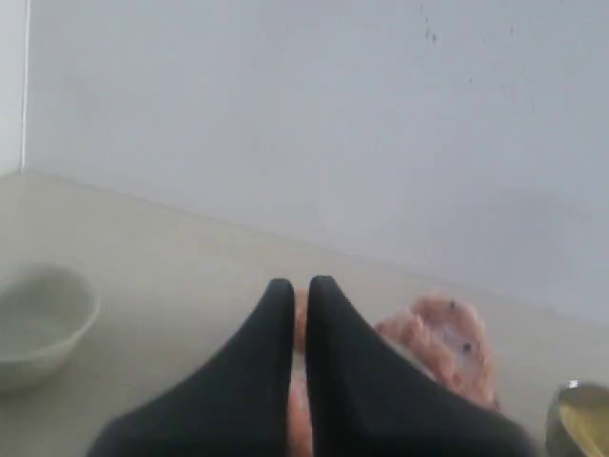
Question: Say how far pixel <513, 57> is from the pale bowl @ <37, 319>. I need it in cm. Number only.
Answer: 63.5

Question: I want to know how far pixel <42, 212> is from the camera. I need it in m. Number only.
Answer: 0.653

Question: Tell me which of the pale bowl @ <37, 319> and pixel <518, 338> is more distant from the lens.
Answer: pixel <518, 338>

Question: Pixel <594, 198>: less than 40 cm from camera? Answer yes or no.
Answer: No.

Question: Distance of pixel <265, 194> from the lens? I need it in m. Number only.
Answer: 0.732

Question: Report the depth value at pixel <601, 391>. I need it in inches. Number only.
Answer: 17.5

